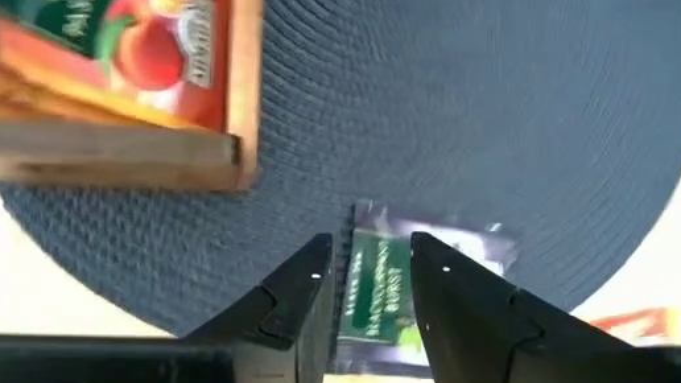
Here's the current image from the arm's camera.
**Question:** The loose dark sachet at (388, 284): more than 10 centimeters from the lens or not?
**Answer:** Yes.

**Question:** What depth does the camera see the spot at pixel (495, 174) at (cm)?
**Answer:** 19.4 centimeters.

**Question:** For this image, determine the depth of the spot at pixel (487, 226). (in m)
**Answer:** 0.190 meters.

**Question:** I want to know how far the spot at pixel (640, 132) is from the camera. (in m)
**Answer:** 0.224 meters.

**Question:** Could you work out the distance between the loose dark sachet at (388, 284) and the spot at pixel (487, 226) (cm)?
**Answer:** 5.3 centimeters.

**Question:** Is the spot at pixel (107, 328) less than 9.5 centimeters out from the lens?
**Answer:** No.

